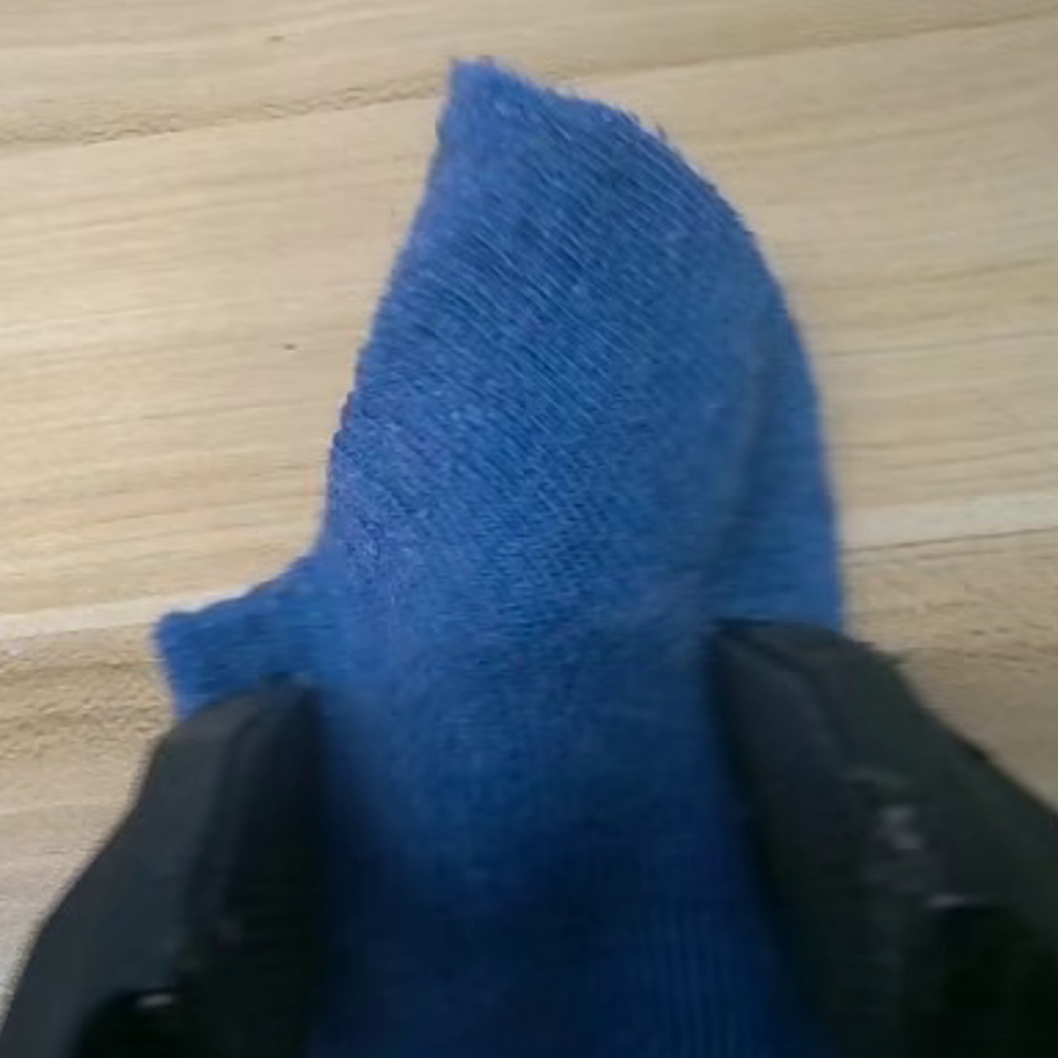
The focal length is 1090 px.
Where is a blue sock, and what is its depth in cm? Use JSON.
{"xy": [579, 478], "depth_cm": 9.4}
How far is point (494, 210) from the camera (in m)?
0.102
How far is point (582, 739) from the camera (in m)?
0.089
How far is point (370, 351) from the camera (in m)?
0.105
